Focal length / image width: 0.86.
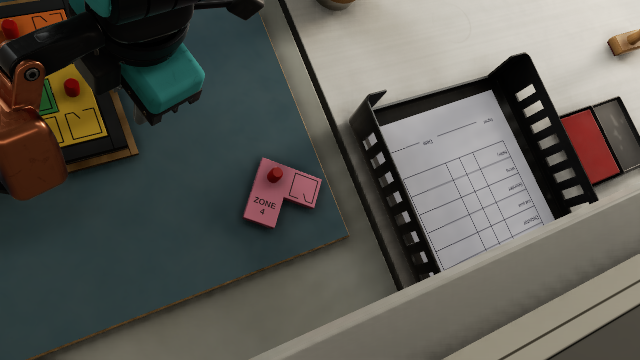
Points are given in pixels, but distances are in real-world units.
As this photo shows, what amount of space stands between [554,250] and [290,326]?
0.49 m

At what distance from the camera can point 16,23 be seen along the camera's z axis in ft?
1.75

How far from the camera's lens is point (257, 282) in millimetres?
585

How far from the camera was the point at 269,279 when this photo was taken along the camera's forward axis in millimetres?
590

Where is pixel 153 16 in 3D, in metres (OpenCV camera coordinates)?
(-0.108, -0.106, 0.357)

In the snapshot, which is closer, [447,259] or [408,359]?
[408,359]

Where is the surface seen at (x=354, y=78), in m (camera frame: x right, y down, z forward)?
(0.043, -0.128, 0.696)

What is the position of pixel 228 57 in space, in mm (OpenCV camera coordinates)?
(-105, -140, 633)

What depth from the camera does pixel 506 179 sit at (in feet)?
2.38

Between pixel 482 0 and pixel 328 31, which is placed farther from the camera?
pixel 482 0

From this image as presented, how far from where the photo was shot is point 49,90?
0.54 m

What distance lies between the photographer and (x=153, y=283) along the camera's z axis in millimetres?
539

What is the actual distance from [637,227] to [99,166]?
513 mm

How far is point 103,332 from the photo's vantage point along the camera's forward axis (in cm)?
52.3

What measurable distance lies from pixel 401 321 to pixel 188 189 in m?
0.49

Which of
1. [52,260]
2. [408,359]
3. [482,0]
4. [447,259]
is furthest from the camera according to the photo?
[482,0]

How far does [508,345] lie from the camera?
0.10m

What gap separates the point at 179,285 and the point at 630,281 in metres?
0.48

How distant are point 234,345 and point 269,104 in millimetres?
266

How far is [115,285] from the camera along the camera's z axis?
0.53m

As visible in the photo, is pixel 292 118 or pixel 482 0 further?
pixel 482 0

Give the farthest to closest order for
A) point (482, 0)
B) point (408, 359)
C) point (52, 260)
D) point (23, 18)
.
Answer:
point (482, 0) > point (23, 18) > point (52, 260) > point (408, 359)

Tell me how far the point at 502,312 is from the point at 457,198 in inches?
23.32
